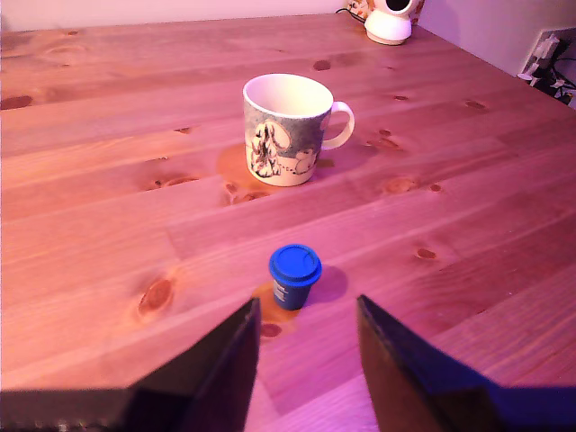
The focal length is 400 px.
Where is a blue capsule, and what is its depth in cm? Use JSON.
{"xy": [294, 276], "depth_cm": 26.8}
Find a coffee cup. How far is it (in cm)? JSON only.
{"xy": [286, 130], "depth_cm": 35.4}
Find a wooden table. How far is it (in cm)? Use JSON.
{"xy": [109, 224], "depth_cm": 34.1}
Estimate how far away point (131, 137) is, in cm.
43.4
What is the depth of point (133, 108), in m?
0.48
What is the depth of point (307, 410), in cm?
24.9
